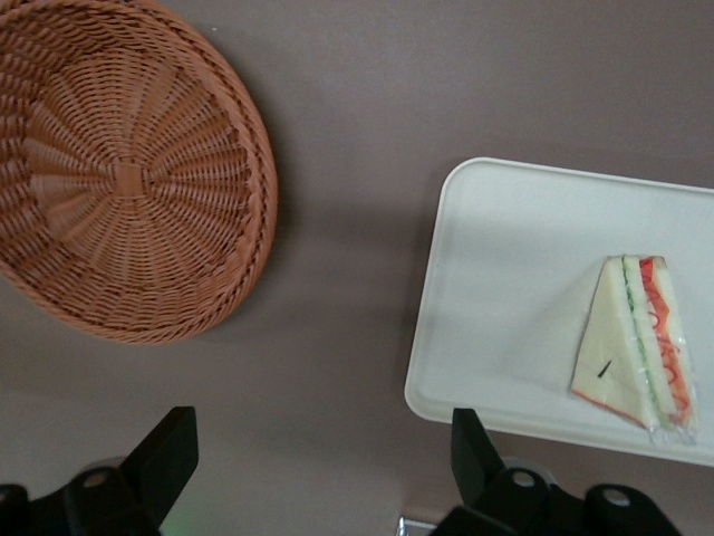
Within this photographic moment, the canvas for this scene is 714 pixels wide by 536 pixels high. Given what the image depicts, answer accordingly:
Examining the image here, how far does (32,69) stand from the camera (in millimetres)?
366

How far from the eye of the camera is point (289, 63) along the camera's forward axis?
1.198ft

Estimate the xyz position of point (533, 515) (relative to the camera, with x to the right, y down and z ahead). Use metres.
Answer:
(0.037, 0.051, 0.091)

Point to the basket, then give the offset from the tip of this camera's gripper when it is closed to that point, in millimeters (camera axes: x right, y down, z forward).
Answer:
(123,180), offset (-209, -140, 238)

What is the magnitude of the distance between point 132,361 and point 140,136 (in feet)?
0.80

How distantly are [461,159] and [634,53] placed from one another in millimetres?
152

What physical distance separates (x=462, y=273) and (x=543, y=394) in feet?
0.51

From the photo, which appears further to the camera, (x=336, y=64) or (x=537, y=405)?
(x=537, y=405)

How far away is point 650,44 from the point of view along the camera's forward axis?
33.6 cm

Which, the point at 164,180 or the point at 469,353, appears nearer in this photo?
the point at 164,180

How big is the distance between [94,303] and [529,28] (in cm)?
45.8

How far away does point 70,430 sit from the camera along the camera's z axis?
0.52 meters

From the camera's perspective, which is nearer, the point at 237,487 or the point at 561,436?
the point at 561,436

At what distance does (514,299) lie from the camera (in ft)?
1.34

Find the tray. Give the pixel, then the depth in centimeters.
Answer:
[492,323], 41.9 centimeters

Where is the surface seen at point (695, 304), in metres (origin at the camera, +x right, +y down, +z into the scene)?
(0.307, 0.028, 0.394)

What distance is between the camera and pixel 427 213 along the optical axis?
15.50 inches

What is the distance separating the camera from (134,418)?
0.50 meters

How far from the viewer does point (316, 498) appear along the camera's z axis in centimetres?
51.0
